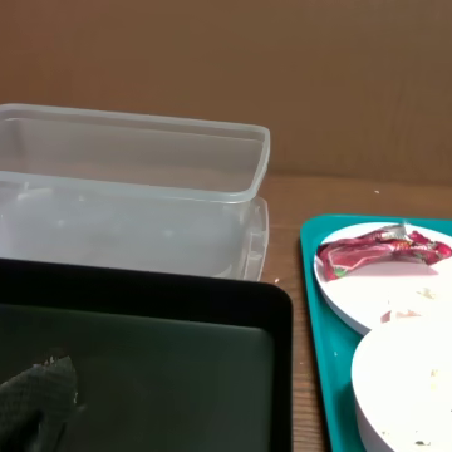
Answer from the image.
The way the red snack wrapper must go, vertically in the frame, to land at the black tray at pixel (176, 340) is down.
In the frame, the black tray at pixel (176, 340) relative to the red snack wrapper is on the left.
